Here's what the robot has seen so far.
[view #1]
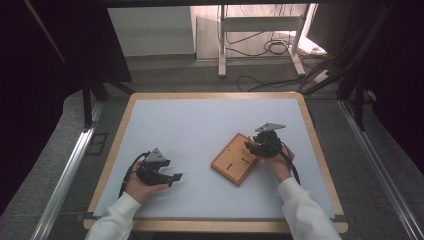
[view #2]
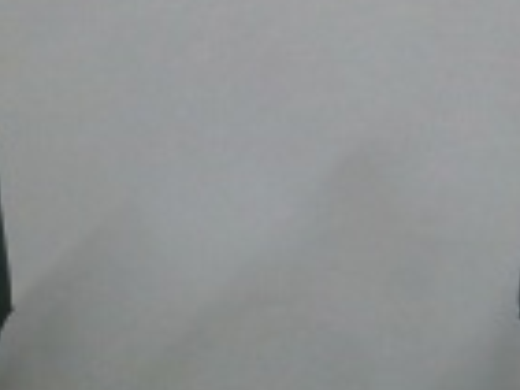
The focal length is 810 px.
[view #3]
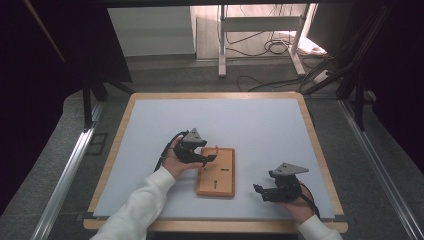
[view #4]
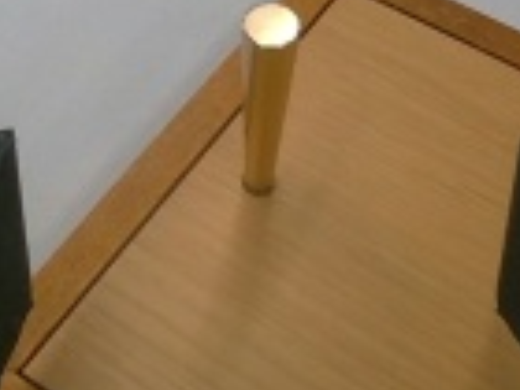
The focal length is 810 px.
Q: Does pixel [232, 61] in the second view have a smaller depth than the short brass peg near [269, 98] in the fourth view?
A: no
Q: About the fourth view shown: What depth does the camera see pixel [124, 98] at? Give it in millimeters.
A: about 177 mm
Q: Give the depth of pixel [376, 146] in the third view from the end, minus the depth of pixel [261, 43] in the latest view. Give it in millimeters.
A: 29 mm
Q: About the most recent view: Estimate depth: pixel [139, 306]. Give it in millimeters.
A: about 130 mm
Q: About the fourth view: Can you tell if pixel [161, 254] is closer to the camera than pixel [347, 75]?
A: yes
